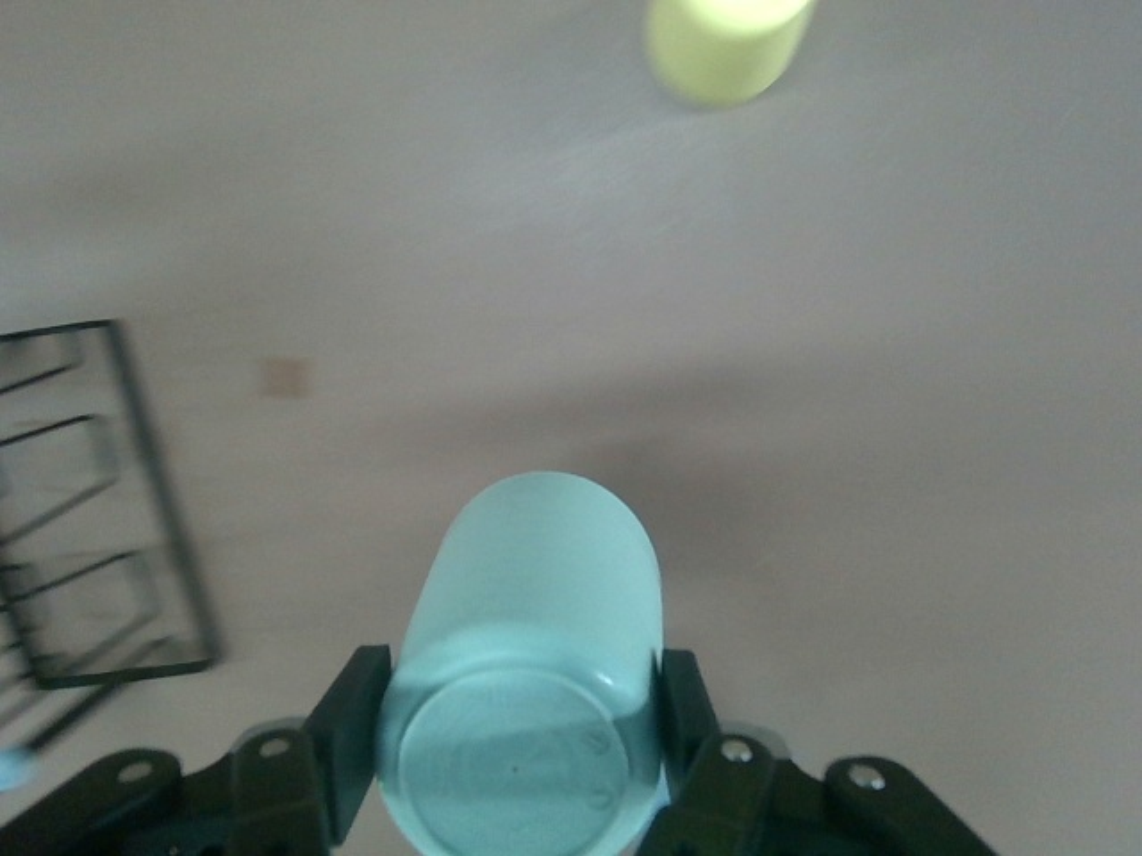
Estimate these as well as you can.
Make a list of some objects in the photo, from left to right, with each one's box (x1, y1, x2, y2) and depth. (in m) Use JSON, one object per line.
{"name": "black wire rack", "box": [0, 321, 221, 753], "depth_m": 0.442}
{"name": "yellow-green plastic cup", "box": [644, 0, 815, 107], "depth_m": 0.298}

